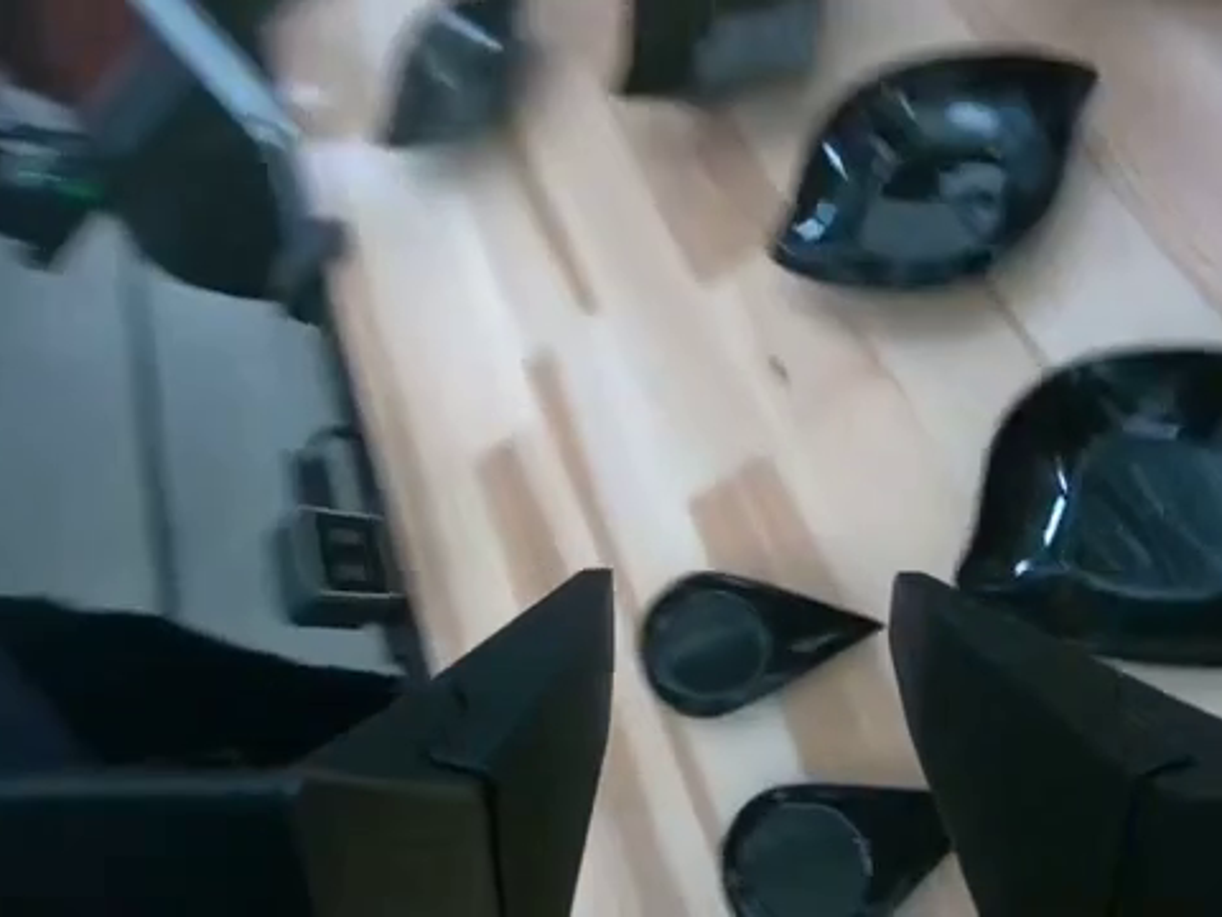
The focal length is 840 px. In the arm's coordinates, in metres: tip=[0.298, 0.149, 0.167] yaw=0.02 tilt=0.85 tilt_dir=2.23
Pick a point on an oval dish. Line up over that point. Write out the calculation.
Oval dish: pixel (1185, 505)
Spot straight below the gripper: (1037, 666)
Gap right in the image: about 0.046 m
Gap up in the image: about 0.038 m
Image right, in the arm's axes = (cos(yaw), sin(yaw)) = (cos(0.02), sin(0.02)) = (1.000, 0.020)
Image up, in the arm's axes = (-sin(yaw), cos(yaw)) = (-0.020, 1.000)
Move = gap right * image right + gap up * image up = 0.046 * (1.000, 0.020) + 0.038 * (-0.020, 1.000) = (0.045, 0.039) m
Target = tip + move = (0.298, 0.149) + (0.045, 0.039) = (0.343, 0.188) m
Length of the move = sqrt(0.045^2 + 0.039^2) = 0.060 m
Lined up before the move (within 0.02 m)? 0.060 >= 0.02, so no
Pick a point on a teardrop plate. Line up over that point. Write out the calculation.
Teardrop plate: pixel (737, 638)
Spot straight below the gripper: (1037, 666)
Gap right in the image: about -0.094 m
Gap up in the image: about 0.011 m
Image right, in the arm's axes = (cos(yaw), sin(yaw)) = (cos(0.02), sin(0.02)) = (1.000, 0.020)
Image up, in the arm's axes = (-sin(yaw), cos(yaw)) = (-0.020, 1.000)
Move = gap right * image right + gap up * image up = -0.094 * (1.000, 0.020) + 0.011 * (-0.020, 1.000) = (-0.094, 0.009) m
Target = tip + move = (0.298, 0.149) + (-0.094, 0.009) = (0.204, 0.158) m
Length of the move = sqrt((-0.094)^2 + 0.009^2) = 0.094 m
Lined up before the move (within 0.02 m)? 0.094 >= 0.02, so no
